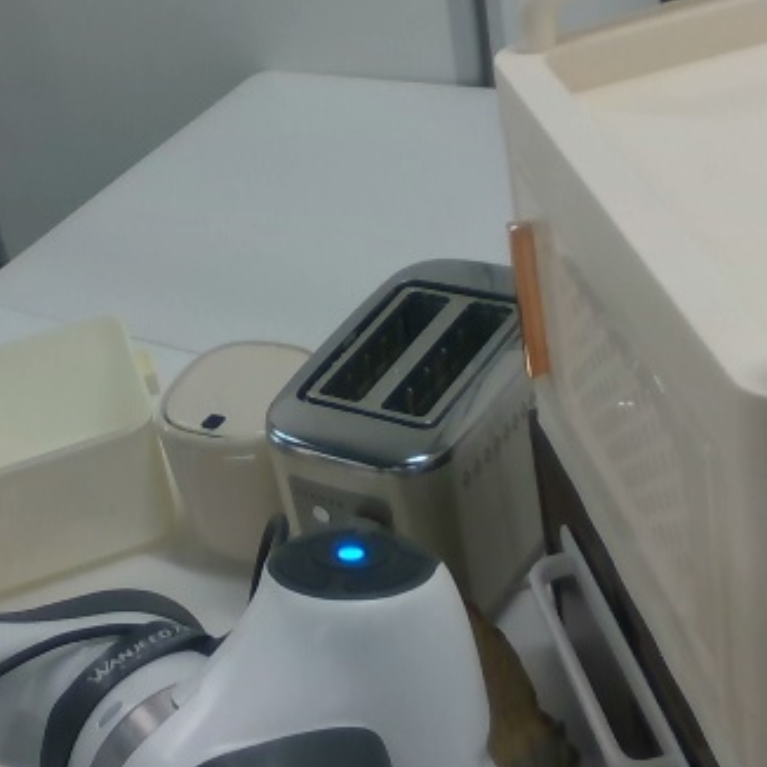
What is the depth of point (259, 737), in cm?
54.0
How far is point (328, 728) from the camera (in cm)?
54.8
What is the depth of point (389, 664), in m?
0.55
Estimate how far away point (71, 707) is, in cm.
59.4
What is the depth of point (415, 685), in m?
0.56
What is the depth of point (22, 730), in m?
0.61
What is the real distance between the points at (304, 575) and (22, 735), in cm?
15.0
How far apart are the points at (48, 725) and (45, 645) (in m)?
0.03
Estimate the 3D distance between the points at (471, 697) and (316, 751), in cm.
7.6
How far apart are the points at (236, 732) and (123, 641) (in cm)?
9.0
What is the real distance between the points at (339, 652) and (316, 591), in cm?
2.5
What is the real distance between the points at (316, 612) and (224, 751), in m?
0.06
